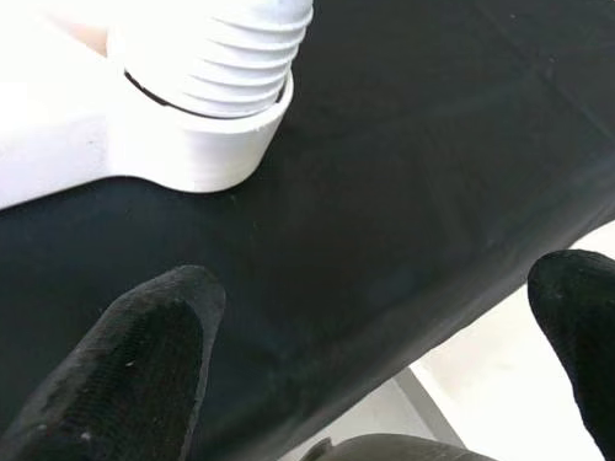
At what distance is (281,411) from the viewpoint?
0.191 m

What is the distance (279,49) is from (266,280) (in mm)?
91

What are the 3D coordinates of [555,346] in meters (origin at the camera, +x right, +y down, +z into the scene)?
(0.048, 0.022, 0.094)

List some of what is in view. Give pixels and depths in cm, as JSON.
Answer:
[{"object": "corner socket", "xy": [199, 140], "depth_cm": 18.8}]

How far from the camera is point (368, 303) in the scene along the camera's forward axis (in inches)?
8.53

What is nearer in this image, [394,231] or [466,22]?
[394,231]

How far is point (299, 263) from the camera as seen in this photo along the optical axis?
0.705ft

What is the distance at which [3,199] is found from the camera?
0.609ft

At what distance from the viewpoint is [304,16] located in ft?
0.520

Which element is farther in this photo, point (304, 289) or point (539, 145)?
point (539, 145)

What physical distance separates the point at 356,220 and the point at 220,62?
0.102 m

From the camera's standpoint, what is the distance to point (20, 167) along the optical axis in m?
0.180

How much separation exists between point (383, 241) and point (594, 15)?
14.53 inches

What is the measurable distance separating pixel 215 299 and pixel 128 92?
108mm

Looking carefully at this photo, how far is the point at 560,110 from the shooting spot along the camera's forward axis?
0.335 metres

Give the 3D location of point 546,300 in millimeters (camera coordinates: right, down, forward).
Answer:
(46, 13, 93)

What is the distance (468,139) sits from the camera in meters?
0.287

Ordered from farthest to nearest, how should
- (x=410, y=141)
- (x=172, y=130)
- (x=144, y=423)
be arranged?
(x=410, y=141) → (x=172, y=130) → (x=144, y=423)
